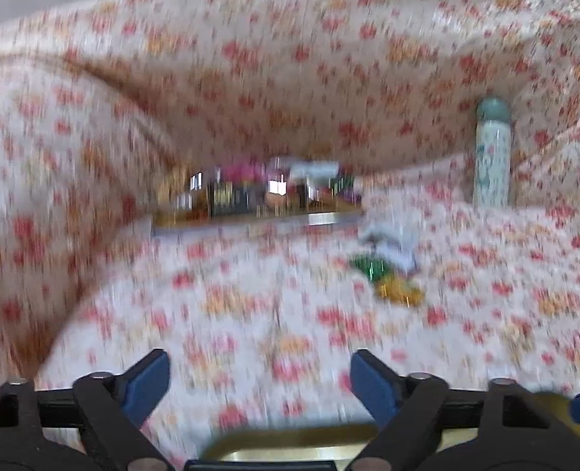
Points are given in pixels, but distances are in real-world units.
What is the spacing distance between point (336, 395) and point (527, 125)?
581 mm

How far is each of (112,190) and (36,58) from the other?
0.292 meters

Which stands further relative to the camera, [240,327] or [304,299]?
[304,299]

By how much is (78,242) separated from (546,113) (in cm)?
75.7

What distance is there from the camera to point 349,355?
1.045ft

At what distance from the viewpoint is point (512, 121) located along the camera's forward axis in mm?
580

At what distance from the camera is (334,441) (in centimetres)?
24.7

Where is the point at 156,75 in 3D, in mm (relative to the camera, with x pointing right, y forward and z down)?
(-208, 543, -260)

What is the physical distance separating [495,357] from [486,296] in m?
0.105

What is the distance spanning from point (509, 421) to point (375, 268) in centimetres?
34.9

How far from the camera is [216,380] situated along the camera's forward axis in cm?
29.7

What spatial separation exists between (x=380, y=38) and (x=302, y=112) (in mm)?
181

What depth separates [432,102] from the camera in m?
0.588

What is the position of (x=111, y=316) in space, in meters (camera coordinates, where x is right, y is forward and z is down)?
(-0.191, 0.370, 0.085)

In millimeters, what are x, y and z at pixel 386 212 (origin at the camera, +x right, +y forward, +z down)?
(145, 559, -35)

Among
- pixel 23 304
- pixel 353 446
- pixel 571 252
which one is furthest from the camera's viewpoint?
pixel 571 252

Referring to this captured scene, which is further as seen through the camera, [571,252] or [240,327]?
[571,252]

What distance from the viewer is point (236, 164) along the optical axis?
0.680 m

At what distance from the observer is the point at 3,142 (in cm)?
34.8

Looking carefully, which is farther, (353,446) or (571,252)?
(571,252)

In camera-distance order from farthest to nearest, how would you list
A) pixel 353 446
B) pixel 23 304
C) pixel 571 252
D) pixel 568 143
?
pixel 568 143 → pixel 571 252 → pixel 23 304 → pixel 353 446

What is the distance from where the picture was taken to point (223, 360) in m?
0.318

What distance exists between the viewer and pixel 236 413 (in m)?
0.267
